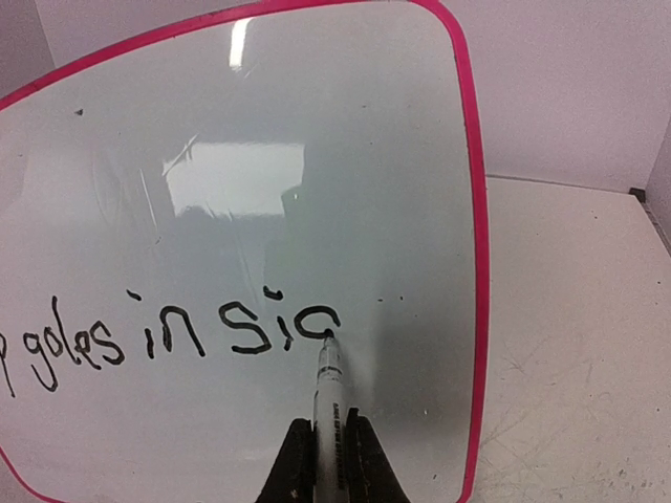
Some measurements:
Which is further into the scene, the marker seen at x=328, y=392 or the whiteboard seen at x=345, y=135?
The whiteboard is further away.
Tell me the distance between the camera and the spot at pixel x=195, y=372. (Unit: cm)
I'd say 15.2 cm.
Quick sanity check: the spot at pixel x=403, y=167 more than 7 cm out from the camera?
Yes.
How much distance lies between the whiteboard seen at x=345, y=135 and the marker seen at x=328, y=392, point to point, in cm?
My estimate is 8.8 cm.
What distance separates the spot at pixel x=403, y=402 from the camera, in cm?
I'd estimate 15.3 cm.
